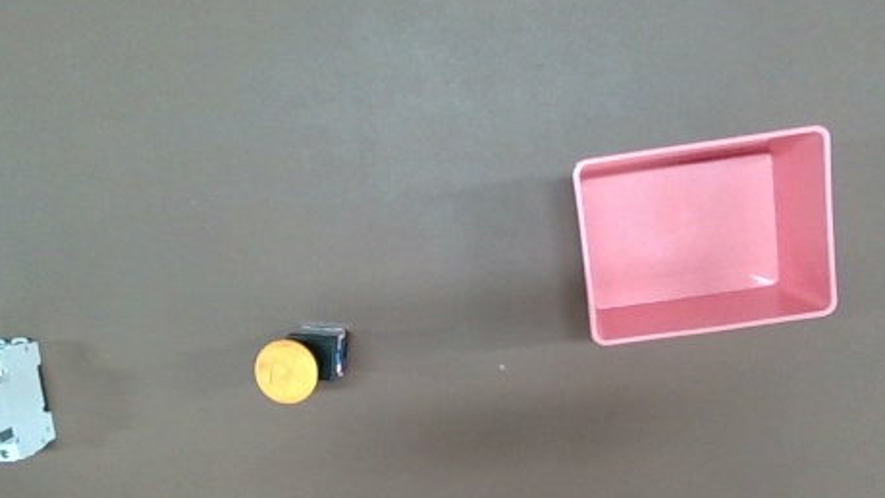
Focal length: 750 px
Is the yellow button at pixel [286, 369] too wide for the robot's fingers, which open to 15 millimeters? Yes.
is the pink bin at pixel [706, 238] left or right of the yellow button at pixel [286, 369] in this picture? Right.
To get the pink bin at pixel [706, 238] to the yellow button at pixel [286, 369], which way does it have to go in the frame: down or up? Down.
